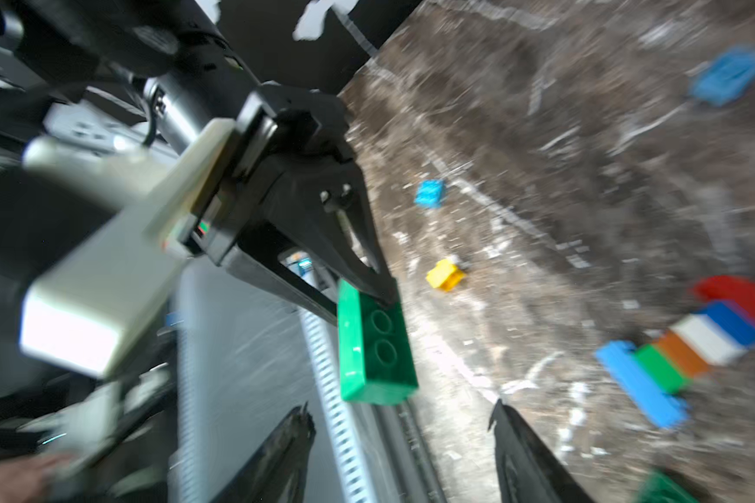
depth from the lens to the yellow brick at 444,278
It's about 0.355m away.
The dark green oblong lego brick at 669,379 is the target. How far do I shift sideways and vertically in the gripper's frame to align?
Move 0.214m right and 0.100m down.
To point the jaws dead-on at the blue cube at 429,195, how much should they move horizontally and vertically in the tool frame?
It's 0.041m right and 0.031m down in the gripper's frame.
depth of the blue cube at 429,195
It's about 0.413m away.
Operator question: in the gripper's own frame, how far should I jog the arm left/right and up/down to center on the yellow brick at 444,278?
Move 0.053m right and 0.099m down.
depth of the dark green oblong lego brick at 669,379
It's about 0.231m away.
